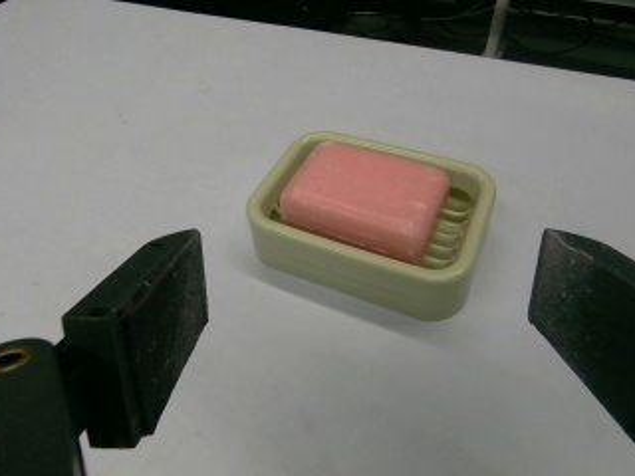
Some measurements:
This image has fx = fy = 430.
For the log: distance between the surface at <366, 381> and the surface at <2, 36>? No need to be exact. Answer: 0.53 m
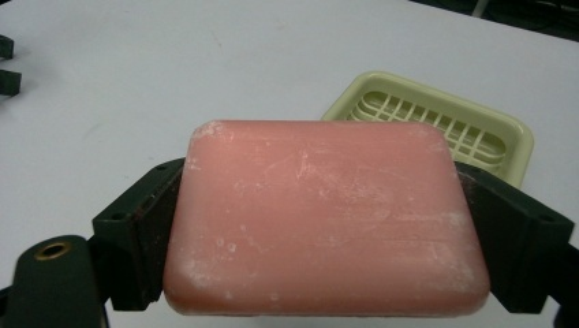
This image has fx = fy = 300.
For the log: distance between the surface at <466, 131> and the surface at <312, 84>? No need to be exact. Answer: 0.13 m
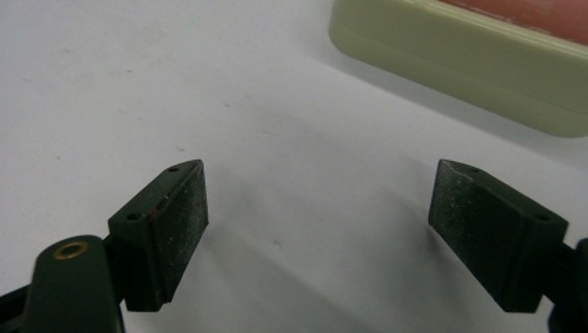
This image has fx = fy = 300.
For the log: distance between the surface at <268, 304> and the surface at <364, 103>? No need to be exact. Answer: 0.09 m
